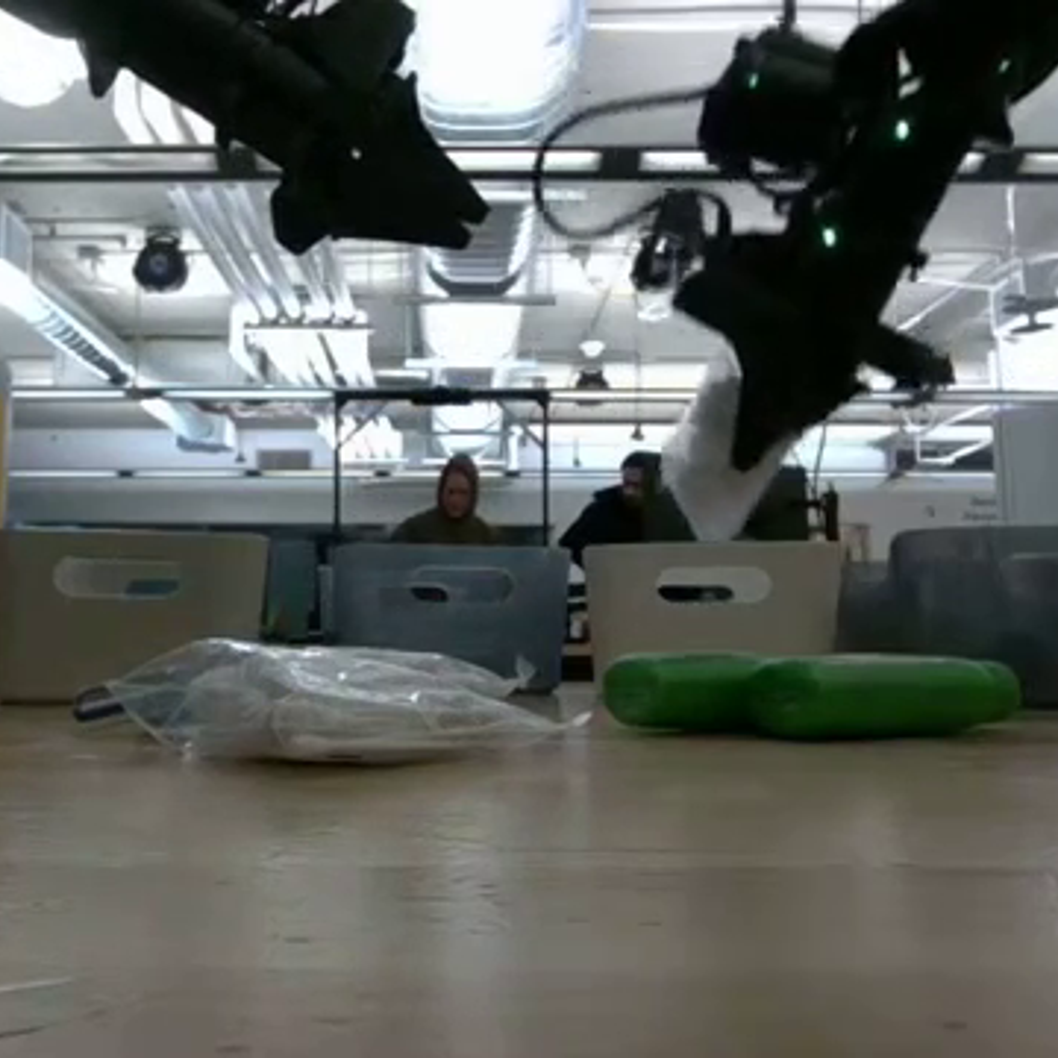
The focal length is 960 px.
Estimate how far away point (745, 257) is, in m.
0.546
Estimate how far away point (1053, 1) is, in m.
0.451
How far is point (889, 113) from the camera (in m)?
0.480
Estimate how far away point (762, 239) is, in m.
0.541
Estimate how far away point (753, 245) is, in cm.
53.6
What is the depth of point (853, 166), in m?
0.494
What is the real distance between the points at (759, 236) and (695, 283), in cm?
7.9
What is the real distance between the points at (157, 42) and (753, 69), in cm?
31.1
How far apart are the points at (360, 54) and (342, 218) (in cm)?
12.0
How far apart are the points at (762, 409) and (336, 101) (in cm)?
28.4
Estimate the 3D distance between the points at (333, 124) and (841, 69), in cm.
26.7
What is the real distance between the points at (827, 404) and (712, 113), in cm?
17.4
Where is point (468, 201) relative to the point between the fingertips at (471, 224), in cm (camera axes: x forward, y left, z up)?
-2.5, 0.2, 0.5
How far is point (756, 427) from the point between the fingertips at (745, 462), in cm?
3.0
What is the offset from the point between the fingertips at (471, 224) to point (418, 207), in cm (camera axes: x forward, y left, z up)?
1.4, 3.0, 1.5
